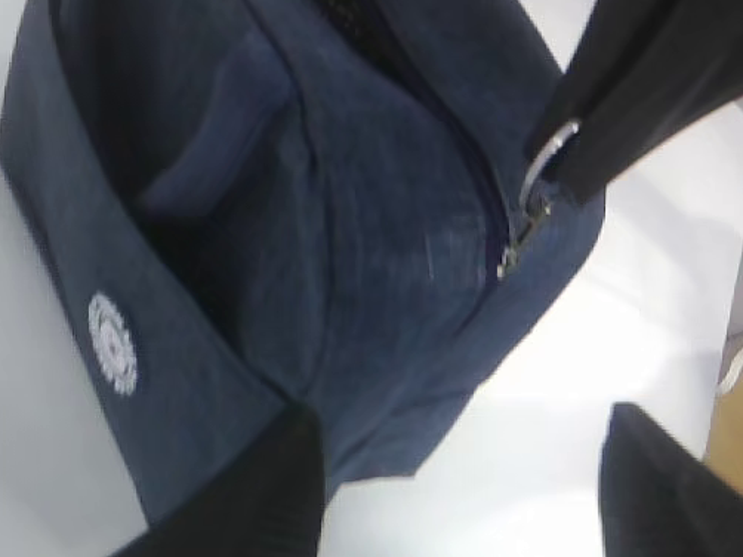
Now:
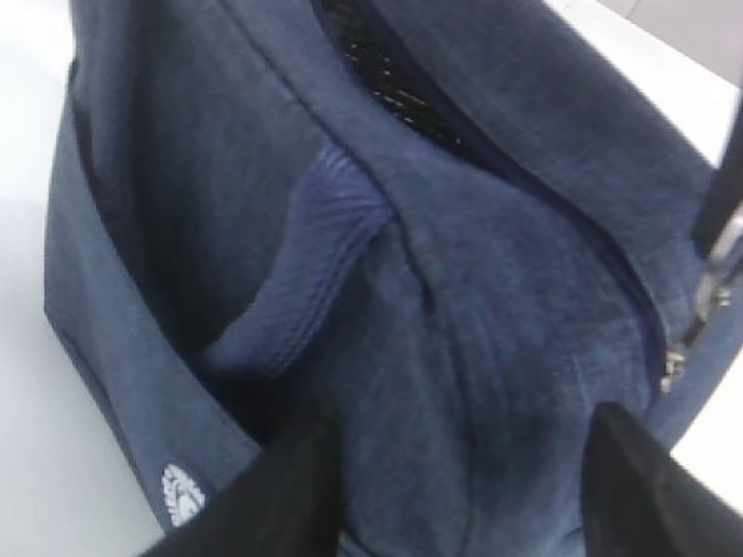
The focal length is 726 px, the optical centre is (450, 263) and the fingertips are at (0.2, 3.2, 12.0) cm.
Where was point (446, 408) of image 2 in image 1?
[315, 250]
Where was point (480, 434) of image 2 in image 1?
[338, 274]
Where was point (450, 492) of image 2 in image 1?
[312, 319]
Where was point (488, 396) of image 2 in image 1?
[349, 247]
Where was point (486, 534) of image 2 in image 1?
[336, 352]
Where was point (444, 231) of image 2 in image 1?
[336, 116]
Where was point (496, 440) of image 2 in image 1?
[350, 281]
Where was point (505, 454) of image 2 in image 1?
[356, 292]
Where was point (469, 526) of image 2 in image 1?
[324, 347]
